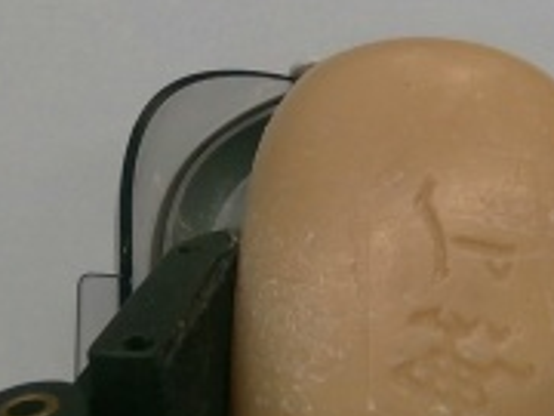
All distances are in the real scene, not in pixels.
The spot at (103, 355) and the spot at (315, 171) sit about 3.5 centimeters from each other.
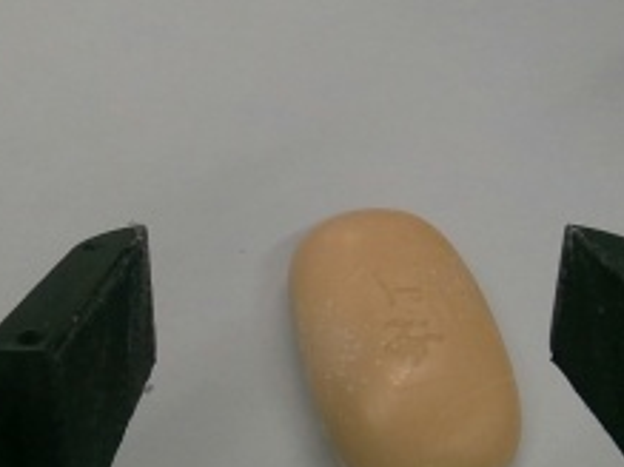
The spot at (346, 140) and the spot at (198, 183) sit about 6.2 centimeters from each other.
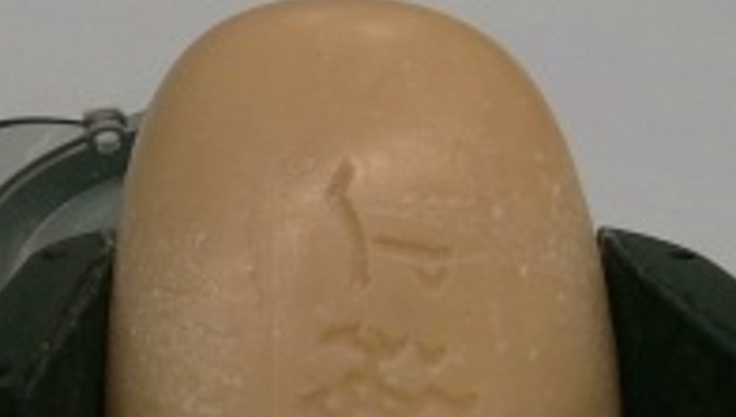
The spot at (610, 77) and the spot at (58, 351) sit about 23.8 centimeters from each other.
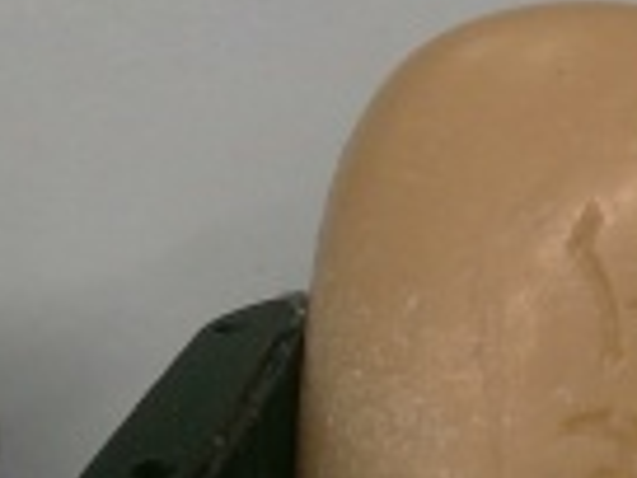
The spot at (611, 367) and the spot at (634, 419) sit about 0.4 centimeters from each other.
